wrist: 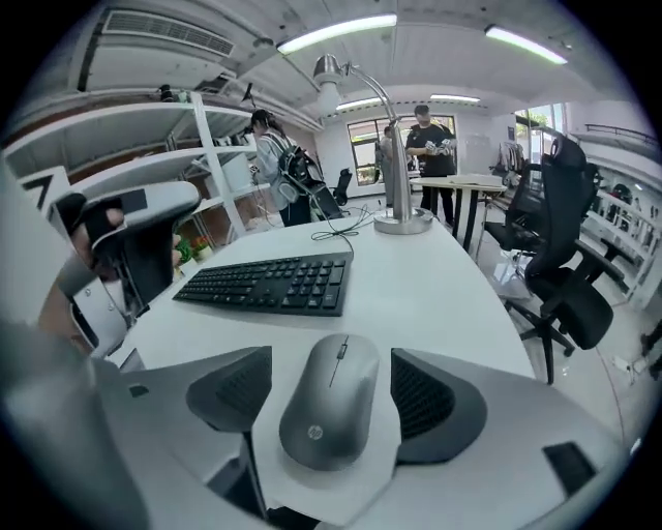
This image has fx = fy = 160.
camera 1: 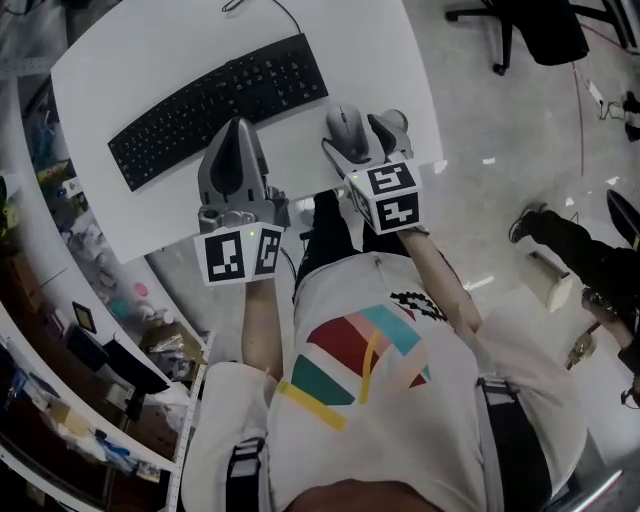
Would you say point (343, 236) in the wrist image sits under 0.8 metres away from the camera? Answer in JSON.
{"value": true}
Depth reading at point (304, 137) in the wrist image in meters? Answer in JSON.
{"value_m": 3.701}
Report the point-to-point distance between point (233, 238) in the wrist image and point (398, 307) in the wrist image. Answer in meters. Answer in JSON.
{"value_m": 1.565}
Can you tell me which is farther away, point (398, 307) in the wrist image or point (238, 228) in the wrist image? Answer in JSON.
{"value": "point (238, 228) in the wrist image"}
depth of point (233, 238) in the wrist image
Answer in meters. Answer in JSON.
{"value_m": 1.337}
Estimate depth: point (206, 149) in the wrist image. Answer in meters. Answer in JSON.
{"value_m": 0.835}
